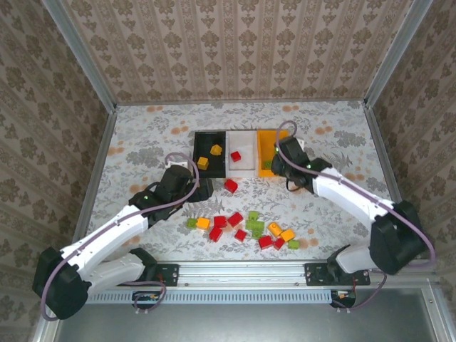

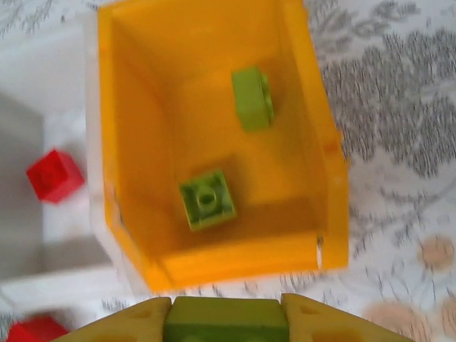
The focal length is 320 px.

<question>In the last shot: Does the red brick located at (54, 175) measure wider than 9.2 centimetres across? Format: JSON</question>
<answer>{"estimate": false}</answer>
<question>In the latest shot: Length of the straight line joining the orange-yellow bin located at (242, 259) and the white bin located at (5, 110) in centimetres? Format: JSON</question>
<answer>{"estimate_cm": 22.3}</answer>
